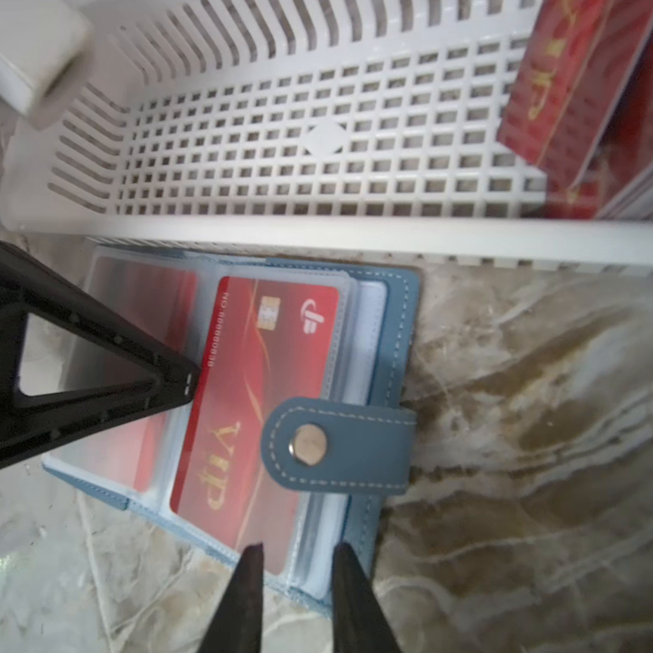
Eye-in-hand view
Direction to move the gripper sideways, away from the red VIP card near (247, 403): right.
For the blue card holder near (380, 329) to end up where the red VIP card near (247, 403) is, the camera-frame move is 4.4 centimetres left, 2.4 centimetres down and 1.3 centimetres forward.
